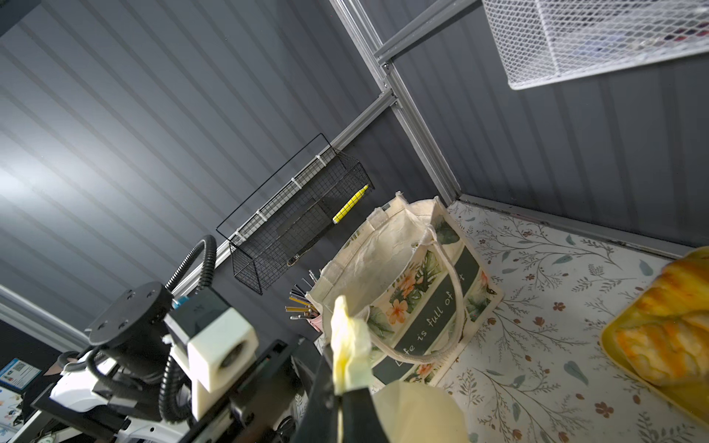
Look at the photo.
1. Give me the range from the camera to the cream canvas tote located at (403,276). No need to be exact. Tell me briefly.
374 mm.
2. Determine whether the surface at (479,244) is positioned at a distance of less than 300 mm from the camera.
no
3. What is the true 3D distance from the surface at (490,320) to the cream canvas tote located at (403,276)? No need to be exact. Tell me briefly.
244 mm
